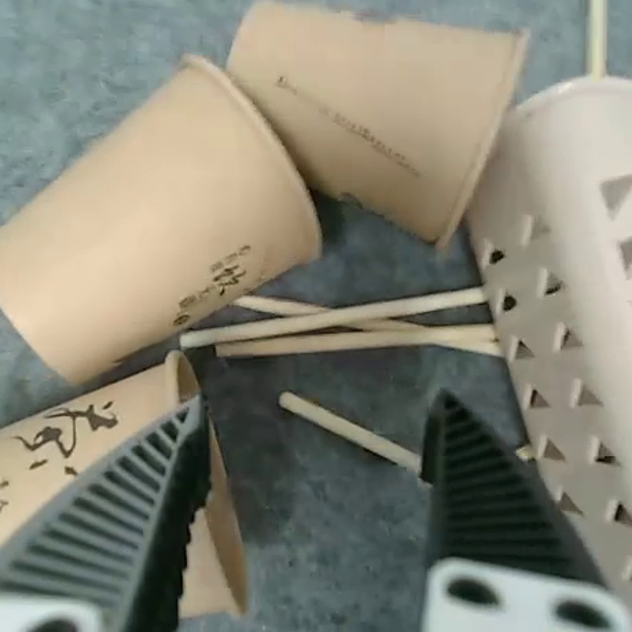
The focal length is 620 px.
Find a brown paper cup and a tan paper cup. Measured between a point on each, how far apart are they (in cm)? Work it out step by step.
Brown paper cup: at (386, 109), depth ≈ 18.2 cm
Tan paper cup: at (184, 212), depth ≈ 16.6 cm
Difference in the image plane ≈ 6.6 cm
Depth difference = 18.2 − 16.6 = 1.6 cm
Distance = √(difference in the image plane² + depth difference²) = √(6.6² + 1.6²) = 6.8 cm
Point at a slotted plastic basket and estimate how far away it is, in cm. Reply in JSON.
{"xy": [591, 219], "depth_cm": 16.1}
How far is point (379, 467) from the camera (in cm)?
21.1
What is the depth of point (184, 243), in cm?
16.7
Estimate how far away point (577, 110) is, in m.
0.161
